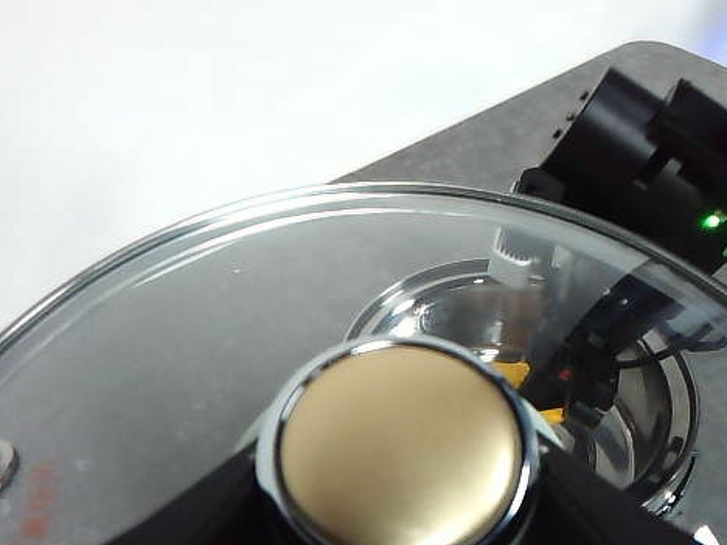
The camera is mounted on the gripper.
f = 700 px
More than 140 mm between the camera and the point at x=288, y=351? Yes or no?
yes

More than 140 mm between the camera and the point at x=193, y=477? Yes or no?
yes

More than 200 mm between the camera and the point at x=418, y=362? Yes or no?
no

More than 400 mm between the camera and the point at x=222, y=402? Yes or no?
no

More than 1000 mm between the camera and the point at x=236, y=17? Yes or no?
no

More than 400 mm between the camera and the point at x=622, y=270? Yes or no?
no

